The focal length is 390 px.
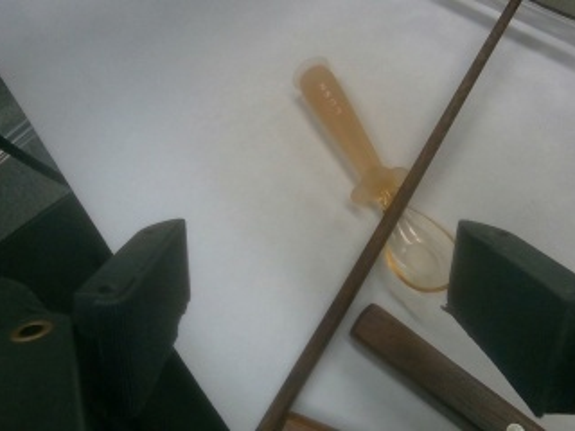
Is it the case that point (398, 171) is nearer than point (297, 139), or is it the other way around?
point (398, 171)

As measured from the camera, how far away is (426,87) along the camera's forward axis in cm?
19.8

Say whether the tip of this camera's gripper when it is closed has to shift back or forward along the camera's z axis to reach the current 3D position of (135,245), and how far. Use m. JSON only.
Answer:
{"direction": "back", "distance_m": 0.026}

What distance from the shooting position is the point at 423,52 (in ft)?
0.677

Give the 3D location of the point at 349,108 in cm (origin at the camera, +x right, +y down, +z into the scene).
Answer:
(3.1, -5.3, 19.4)

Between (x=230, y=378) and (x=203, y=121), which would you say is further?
(x=203, y=121)

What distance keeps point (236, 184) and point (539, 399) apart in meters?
0.153

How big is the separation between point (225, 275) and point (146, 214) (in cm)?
5.7

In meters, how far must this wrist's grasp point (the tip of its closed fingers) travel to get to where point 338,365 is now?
0.068

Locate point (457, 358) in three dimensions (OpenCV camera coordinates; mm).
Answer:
(64, 54, 147)

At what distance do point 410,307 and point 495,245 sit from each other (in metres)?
0.078

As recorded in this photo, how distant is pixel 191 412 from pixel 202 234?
0.254 ft

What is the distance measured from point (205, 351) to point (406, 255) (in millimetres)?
95

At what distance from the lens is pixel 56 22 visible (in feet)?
0.920

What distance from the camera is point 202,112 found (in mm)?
220

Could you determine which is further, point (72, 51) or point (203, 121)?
point (72, 51)

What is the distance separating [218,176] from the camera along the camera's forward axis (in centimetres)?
20.0

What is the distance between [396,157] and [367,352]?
9.0 centimetres

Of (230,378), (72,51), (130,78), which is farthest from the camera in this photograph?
(72,51)

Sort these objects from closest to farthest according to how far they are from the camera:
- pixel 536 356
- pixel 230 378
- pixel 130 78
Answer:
pixel 536 356
pixel 230 378
pixel 130 78

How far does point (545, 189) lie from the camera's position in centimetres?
16.6

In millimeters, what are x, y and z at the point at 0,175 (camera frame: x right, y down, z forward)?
(-851, -120, 1143)

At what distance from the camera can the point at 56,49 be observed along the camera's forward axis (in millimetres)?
268

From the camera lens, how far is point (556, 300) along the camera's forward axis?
0.066 m

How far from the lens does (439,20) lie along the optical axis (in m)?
0.213

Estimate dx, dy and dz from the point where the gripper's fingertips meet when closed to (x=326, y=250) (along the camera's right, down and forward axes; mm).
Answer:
(9, 9, 61)

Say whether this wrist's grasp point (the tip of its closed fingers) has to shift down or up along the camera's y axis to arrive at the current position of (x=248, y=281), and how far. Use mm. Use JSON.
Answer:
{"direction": "down", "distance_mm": 23}
